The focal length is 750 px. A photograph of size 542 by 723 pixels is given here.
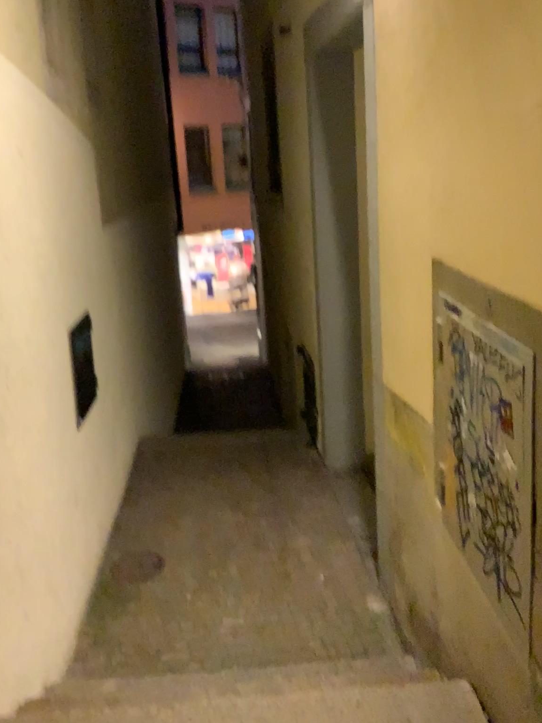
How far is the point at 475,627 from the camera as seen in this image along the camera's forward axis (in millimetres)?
2108

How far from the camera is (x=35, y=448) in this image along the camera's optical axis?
2.90 metres

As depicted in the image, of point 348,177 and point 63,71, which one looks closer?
point 63,71

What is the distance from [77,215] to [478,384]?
2.76m

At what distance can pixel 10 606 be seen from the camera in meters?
2.48

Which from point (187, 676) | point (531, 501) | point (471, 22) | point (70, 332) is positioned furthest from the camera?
point (70, 332)

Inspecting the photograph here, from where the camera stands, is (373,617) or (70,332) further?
(70,332)

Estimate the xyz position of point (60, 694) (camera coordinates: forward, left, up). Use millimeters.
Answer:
(2315, 634, -998)

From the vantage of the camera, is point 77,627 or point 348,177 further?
point 348,177

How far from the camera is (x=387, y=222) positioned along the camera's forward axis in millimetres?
2872

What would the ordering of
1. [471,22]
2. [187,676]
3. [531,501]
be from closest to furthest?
1. [531,501]
2. [471,22]
3. [187,676]

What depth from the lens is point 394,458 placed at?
3101mm

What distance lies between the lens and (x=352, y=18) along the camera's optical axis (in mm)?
3632

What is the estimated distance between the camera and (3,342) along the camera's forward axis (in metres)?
2.56

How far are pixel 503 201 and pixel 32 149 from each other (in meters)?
2.16

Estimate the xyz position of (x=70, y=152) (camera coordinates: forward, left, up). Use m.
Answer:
(3.82, 1.03, 1.08)

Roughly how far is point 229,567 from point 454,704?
1.96m

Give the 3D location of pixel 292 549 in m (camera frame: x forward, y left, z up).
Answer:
(4.11, -0.11, -1.01)

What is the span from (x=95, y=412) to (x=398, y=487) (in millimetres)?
1925

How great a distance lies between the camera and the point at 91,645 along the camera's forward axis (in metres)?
3.34

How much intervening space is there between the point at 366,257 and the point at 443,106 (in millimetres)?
1701

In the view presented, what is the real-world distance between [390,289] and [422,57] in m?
0.94

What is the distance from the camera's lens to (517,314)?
5.28 feet
